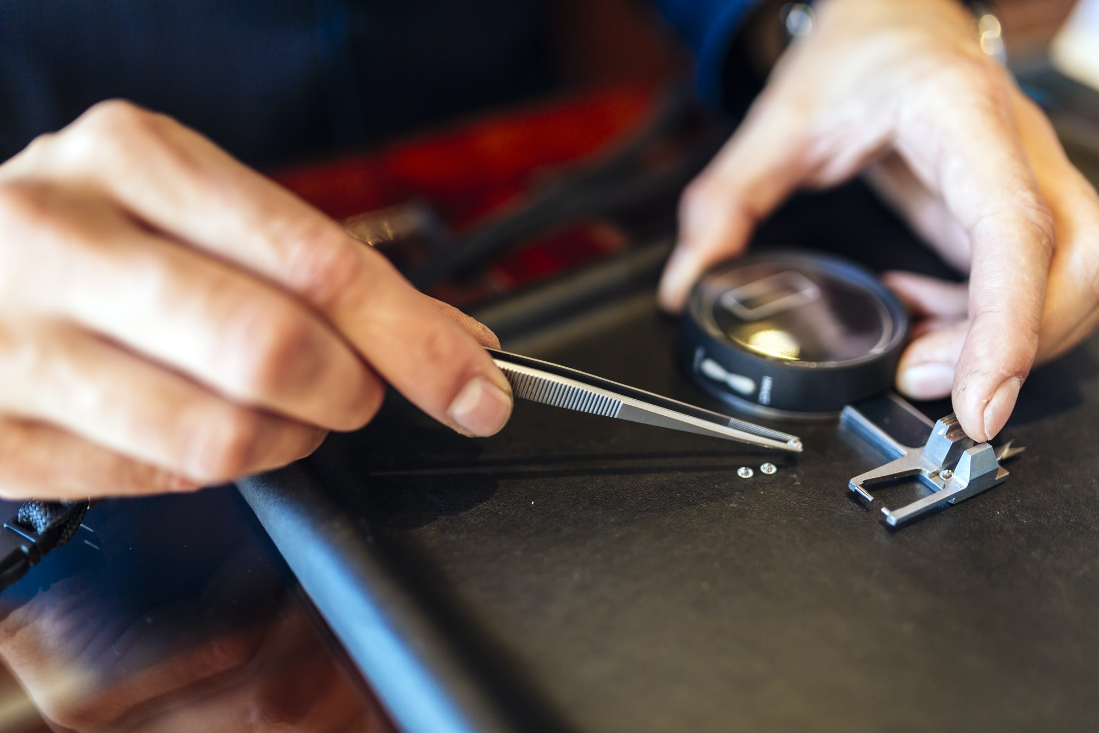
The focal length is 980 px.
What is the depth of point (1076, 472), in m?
0.245
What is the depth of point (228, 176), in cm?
19.1
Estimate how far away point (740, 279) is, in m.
0.300
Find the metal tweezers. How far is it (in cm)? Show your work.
Location: (626, 402)
Edge pixels: (488, 351), (800, 448)
Size in pixels = sqrt((800 - 488)^2 + (448 - 351)^2) = 327 px
True size: about 7.8 cm
Depth = focal length * true size / size in pixels = 980 * 7.8 / 327 = 23.4 cm
